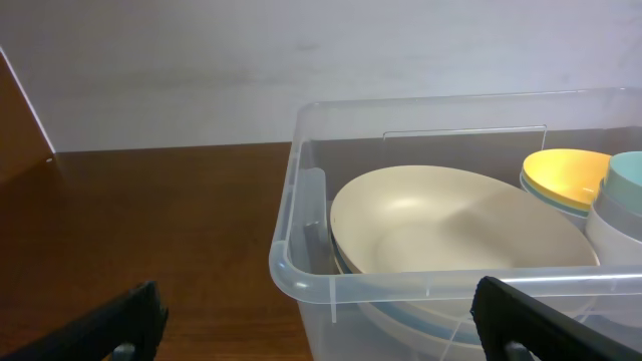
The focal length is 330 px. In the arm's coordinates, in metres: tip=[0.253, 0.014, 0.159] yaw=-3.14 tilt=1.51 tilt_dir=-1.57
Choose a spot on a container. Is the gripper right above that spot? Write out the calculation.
Container: at (357, 136)
Going straight down, the gripper lands: below the image
Gap right in the image ≈ 0.039 m
Gap up in the image ≈ 0.302 m
Image right, in the arm's axes = (cos(yaw), sin(yaw)) = (cos(-3.14), sin(-3.14)) = (-1.000, -0.002)
Image up, in the arm's axes = (-sin(yaw), cos(yaw)) = (0.002, -1.000)
Move = gap right × image right + gap up × image up = 0.039 × (-1.000, -0.002) + 0.302 × (0.002, -1.000) = (-0.038, -0.302) m
New position = tip + move = (0.253, 0.014) + (-0.038, -0.302) = (0.215, -0.288) m
Length of the move = √((-0.038)² + (-0.302)²) = 0.304 m
Lined up (within 0.02 m)? 0.304 ≥ 0.02, so no
